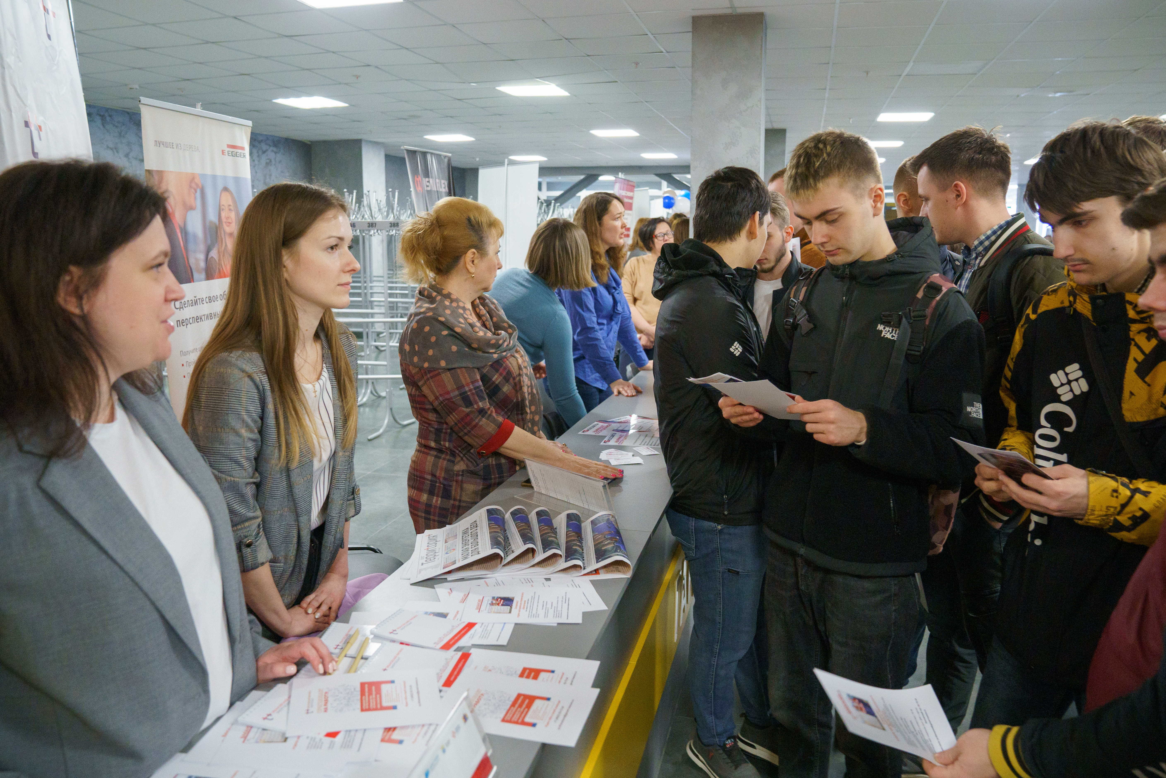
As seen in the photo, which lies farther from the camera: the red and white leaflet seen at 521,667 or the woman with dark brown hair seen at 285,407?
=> The woman with dark brown hair is further.
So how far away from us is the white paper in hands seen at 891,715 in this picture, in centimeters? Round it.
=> Maybe 131 centimeters.
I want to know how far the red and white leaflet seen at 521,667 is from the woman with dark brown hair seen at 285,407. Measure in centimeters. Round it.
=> approx 69 centimeters
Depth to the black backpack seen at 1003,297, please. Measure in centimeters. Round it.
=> The black backpack seen at 1003,297 sits about 214 centimeters away.
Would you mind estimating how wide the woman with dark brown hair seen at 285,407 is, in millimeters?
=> My estimate is 340 millimeters.
